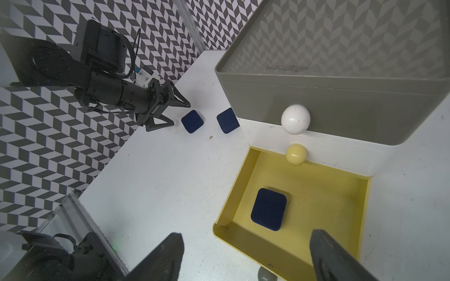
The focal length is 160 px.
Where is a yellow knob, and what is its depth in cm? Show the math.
Pixel: (296, 152)
Edge pixels: (287, 150), (305, 159)
Size in pixels = sqrt((305 - 287)**2 + (159 - 150)**2) = 20 px
Physical size ~ 2.6 cm
Distance = focal length * physical size / size in pixels = 160 * 2.6 / 20 = 20.8 cm
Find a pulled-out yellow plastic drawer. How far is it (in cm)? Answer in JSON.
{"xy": [325, 192], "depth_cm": 27.6}
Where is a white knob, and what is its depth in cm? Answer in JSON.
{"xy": [296, 117], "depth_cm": 15.2}
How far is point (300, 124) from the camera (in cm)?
15.3
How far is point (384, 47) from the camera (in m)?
0.128
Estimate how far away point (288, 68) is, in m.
0.154
